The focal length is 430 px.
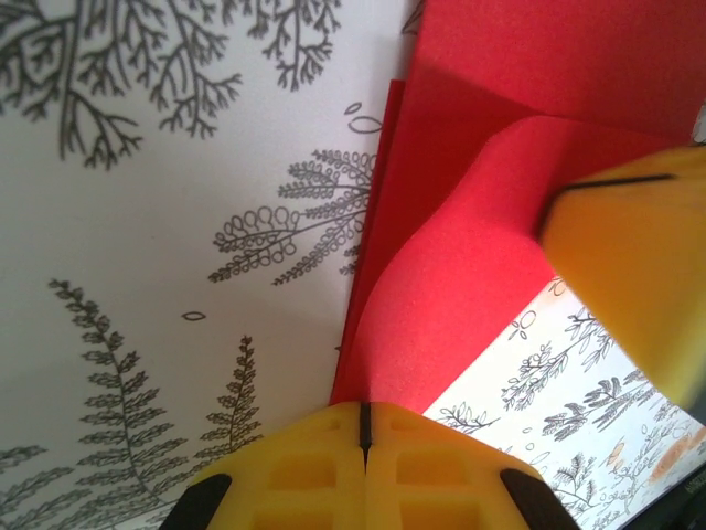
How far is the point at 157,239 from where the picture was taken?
0.191 feet

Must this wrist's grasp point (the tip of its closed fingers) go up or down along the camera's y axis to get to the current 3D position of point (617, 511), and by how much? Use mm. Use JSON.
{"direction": "down", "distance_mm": 120}

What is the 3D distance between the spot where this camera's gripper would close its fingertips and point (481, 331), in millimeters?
35

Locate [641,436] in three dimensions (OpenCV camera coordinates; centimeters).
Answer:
(14.8, 8.9, 22.1)

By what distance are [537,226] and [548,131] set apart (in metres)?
0.021

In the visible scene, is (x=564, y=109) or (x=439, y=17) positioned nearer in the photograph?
(x=439, y=17)

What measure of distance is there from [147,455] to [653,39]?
13.0cm

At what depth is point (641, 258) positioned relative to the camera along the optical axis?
0.073 meters

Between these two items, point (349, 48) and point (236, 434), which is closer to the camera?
point (349, 48)

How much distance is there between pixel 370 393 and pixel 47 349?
5.9cm

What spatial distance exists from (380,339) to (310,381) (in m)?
0.016

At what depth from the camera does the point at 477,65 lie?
71 mm

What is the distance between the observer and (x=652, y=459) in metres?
0.256

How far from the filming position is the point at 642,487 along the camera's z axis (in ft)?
0.901

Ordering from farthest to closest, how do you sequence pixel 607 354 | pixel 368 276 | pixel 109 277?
pixel 607 354 → pixel 368 276 → pixel 109 277

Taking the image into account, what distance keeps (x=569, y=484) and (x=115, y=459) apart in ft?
0.649

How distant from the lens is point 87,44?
0.046 metres

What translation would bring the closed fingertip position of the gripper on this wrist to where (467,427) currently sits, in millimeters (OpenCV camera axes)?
(30, 12, 30)

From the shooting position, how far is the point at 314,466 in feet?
0.233

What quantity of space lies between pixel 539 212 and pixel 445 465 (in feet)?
0.185

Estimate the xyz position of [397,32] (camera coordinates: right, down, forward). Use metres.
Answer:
(0.006, -0.034, 0.063)

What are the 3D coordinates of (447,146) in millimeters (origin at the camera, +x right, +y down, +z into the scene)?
(16, -21, 75)

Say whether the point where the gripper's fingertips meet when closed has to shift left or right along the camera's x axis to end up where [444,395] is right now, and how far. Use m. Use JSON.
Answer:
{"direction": "right", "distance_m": 0.021}

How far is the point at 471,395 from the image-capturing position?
11.7 centimetres

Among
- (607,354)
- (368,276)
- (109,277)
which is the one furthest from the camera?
(607,354)

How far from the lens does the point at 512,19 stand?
71 millimetres

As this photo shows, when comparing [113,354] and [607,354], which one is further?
[607,354]
